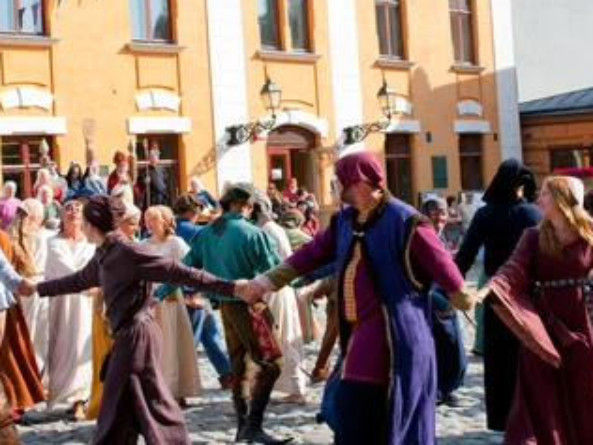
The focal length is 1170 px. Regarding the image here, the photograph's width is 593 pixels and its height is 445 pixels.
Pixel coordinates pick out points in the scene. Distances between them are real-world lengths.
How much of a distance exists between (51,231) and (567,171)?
19985 millimetres

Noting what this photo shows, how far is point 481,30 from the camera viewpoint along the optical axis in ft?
88.9

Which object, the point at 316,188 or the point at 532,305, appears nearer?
the point at 532,305

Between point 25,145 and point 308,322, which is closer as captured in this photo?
point 308,322

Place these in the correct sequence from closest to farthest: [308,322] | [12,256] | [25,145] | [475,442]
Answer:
1. [475,442]
2. [12,256]
3. [308,322]
4. [25,145]

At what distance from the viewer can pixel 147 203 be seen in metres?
20.4

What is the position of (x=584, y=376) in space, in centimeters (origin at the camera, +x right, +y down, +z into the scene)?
(155, 83, 628)

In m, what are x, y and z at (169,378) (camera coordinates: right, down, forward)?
(-0.95, 1.16, 8.77)

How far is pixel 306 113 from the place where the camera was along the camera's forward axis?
76.0ft

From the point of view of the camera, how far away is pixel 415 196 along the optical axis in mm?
25412

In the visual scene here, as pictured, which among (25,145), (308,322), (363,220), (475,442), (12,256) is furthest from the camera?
(25,145)

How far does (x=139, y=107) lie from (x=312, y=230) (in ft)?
13.6

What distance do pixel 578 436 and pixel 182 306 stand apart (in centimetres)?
362

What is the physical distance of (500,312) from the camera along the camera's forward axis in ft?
20.4

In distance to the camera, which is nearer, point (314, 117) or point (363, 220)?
point (363, 220)

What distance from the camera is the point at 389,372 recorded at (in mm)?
5795

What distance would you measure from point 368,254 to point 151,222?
3.52 meters

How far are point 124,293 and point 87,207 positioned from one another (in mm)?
536

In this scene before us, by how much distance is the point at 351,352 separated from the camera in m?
5.90

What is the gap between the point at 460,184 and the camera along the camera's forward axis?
26.4 metres

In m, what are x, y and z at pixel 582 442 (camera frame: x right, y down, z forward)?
(1.54, 1.18, 6.31)

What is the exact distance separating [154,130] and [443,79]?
8.07m

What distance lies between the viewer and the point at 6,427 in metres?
7.65
